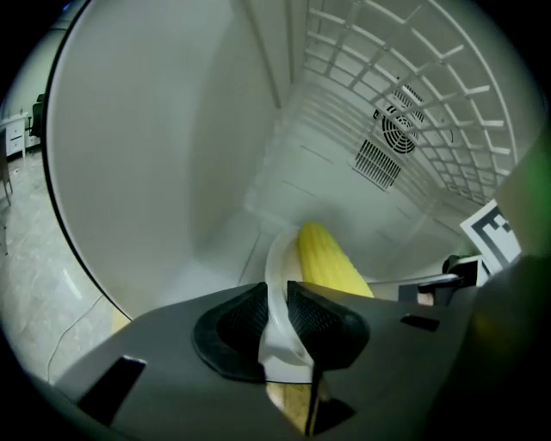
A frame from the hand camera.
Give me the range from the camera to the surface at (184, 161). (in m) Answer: I'd estimate 0.082m.
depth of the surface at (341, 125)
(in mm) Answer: Close to 154mm.
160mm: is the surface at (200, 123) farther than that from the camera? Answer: no
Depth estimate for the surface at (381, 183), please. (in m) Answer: That's 0.184m.
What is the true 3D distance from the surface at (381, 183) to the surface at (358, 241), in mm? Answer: Just about 125mm.
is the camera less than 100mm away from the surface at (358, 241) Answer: no
